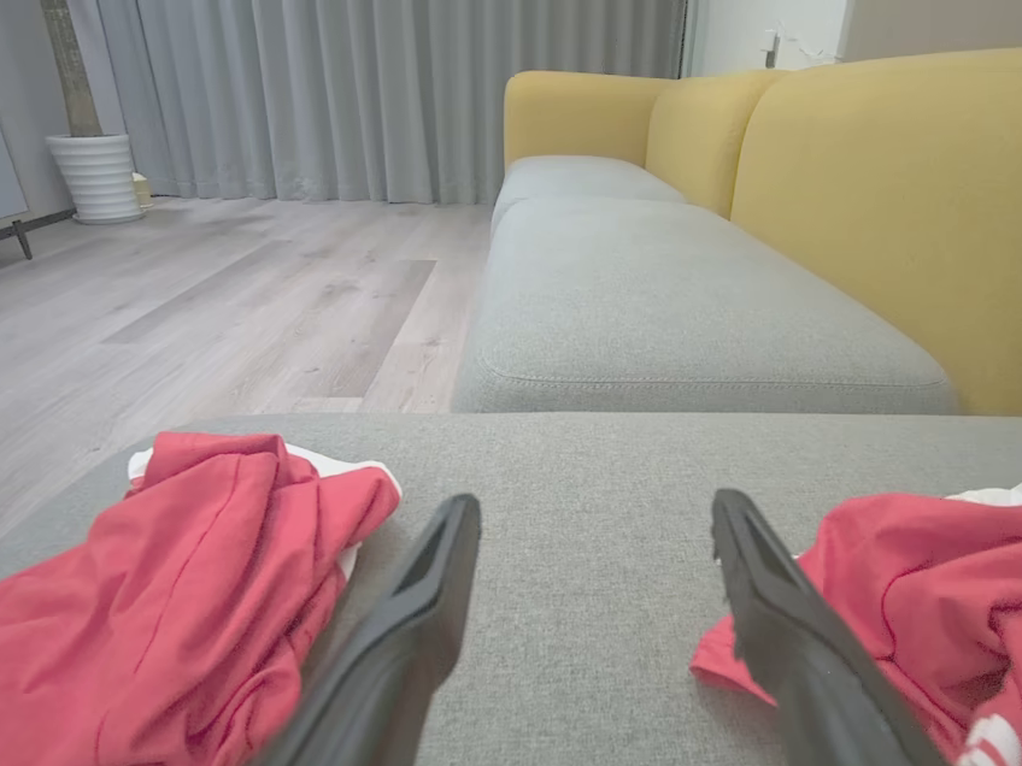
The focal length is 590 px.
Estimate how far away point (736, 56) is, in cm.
234.3
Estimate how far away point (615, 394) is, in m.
0.592
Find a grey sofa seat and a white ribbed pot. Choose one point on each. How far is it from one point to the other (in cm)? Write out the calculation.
Grey sofa seat: pixel (664, 313), depth ≈ 67.8 cm
White ribbed pot: pixel (98, 175), depth ≈ 257.5 cm
Gap in the image plane ≈ 259.3 cm
Depth gap = 257.5 - 67.8 = 189.7 cm
Straight-line distance = sqrt(gap in the image plane^2 + depth gap^2) = sqrt(259.3^2 + 189.7^2) = 321.3 cm
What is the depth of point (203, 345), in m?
1.467
